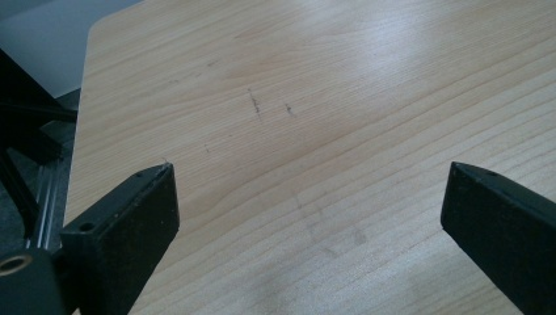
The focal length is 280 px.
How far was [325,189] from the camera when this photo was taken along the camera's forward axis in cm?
15.6

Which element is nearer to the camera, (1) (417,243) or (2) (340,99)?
(1) (417,243)

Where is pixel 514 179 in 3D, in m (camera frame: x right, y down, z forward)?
(0.116, 0.011, 0.137)

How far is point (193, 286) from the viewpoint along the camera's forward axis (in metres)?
0.14

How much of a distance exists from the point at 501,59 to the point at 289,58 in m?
0.14

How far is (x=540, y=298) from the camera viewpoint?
6.3 cm

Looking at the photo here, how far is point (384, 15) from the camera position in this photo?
238 mm

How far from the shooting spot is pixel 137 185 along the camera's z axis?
0.08 m

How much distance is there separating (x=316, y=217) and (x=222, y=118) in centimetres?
10.3

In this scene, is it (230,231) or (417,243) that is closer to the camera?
(417,243)

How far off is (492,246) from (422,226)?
6.3 centimetres

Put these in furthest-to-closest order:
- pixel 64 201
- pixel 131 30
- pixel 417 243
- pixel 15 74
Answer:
pixel 64 201
pixel 15 74
pixel 131 30
pixel 417 243

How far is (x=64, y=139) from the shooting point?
118.7 centimetres

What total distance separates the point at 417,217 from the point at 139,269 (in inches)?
4.80

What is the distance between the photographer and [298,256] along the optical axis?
5.46 inches

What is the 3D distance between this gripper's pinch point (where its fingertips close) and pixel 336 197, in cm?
4.8

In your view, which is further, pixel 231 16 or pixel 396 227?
pixel 231 16

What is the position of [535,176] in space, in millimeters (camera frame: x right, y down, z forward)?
(125, 9, 136)

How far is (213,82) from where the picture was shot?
235 mm

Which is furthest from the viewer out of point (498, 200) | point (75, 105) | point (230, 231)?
point (75, 105)

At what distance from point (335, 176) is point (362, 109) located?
0.05 meters

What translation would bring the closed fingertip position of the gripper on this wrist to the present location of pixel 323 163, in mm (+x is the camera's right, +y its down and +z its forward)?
(17, -3, 54)

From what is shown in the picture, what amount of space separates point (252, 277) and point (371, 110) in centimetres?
12.2

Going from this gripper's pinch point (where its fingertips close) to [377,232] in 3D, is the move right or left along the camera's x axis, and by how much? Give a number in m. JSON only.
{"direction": "right", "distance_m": 0.038}

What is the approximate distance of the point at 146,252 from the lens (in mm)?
78

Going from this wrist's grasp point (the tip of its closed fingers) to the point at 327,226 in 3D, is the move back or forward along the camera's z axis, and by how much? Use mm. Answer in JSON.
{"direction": "forward", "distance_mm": 32}

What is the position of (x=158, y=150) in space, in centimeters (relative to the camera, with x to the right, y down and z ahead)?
(-8.5, -0.5, 20.2)
